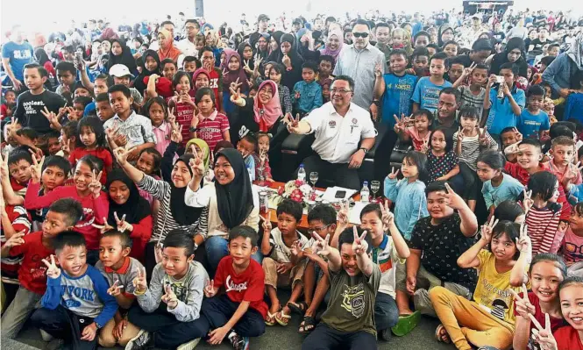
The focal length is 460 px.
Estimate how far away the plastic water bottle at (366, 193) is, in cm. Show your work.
Edges: (365, 180), (365, 202)
Real size ≈ 17.5 cm
Size in the image = 202 - 180 = 22 px
Depth = focal length × real size / size in the image = 460 × 17.5 / 22 = 365.9 cm
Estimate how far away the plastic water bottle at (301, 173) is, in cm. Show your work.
Edges: (301, 163), (301, 181)
Real size ≈ 15.7 cm
Size in the image = 181 - 163 = 18 px
Depth = focal length × real size / size in the image = 460 × 15.7 / 18 = 401.2 cm
